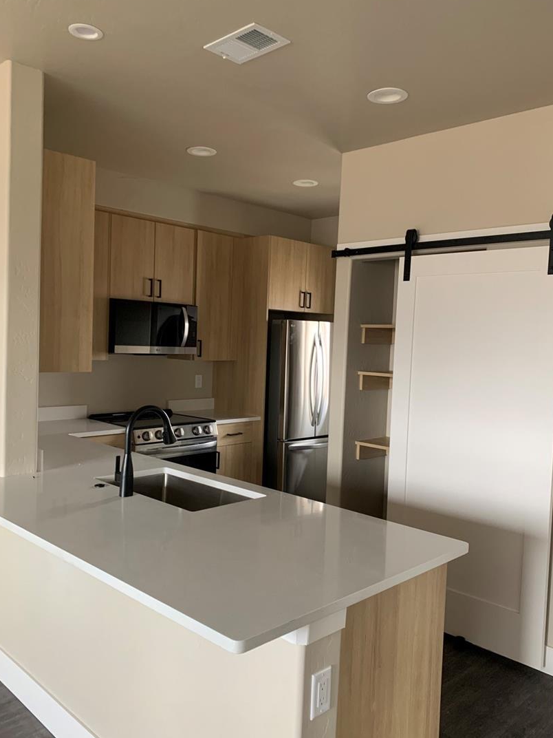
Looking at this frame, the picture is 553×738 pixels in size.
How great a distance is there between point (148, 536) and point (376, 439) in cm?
231

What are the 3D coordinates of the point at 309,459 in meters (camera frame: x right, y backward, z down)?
(0.26, -5.08, 0.73)

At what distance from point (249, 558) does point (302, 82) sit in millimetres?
2000

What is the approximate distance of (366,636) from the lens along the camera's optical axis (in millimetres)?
1749

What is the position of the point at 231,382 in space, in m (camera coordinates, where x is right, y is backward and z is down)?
(-0.38, -5.34, 0.11)

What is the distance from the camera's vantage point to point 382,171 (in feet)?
11.8

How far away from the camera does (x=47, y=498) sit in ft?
7.80

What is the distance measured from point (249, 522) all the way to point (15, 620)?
1228 millimetres

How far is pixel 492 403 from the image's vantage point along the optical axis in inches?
122

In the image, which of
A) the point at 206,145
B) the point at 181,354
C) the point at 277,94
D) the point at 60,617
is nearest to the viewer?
the point at 60,617

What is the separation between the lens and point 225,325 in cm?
518

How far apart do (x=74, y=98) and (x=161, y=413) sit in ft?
5.50

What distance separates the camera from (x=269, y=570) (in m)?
1.72

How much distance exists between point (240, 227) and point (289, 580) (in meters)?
4.16

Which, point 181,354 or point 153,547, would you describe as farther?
point 181,354

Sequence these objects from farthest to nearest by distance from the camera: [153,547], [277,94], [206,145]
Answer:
[206,145] → [277,94] → [153,547]

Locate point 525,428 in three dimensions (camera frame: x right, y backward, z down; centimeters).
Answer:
(118, -298, 28)

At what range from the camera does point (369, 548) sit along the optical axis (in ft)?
6.27

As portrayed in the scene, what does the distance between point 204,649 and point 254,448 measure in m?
3.20

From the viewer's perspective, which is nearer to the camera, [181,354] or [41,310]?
[41,310]

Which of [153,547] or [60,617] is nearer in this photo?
[153,547]

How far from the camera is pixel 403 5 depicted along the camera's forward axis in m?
2.08

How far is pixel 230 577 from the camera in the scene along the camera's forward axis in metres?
1.66
